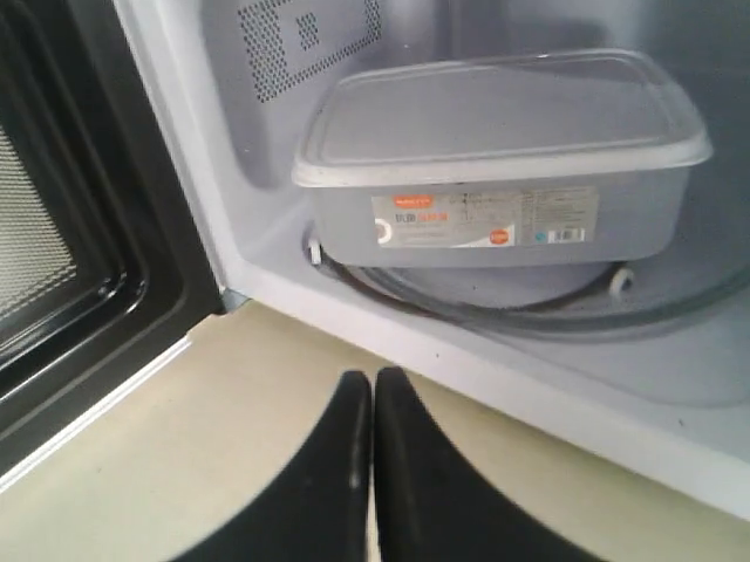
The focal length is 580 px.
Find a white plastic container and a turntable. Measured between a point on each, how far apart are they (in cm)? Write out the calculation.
White plastic container: pixel (492, 130), depth ~ 27.5 cm
Turntable: pixel (656, 307), depth ~ 26.9 cm
Gap in the image plane ~ 11.2 cm
Depth gap = 27.5 - 26.9 = 0.6 cm
Distance = sqrt(gap in the image plane**2 + depth gap**2) = sqrt(11.2**2 + 0.6**2) = 11.2 cm
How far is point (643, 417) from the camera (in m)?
0.228
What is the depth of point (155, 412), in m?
0.313
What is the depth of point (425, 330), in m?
0.275
